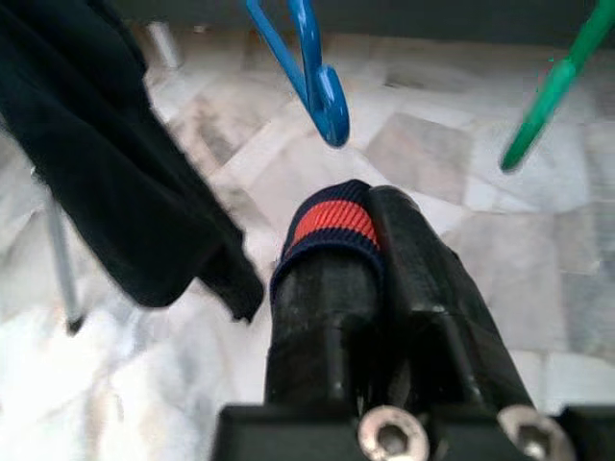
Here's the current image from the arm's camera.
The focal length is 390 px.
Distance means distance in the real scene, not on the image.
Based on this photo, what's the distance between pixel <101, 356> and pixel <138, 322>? ~9.9 cm
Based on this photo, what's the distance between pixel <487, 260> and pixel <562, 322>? ~18.0 cm
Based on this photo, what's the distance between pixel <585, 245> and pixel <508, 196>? ~18.4 cm
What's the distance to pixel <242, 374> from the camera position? ~76.2 cm
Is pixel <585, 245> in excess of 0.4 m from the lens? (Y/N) Y
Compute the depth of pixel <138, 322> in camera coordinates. ~84.9 cm
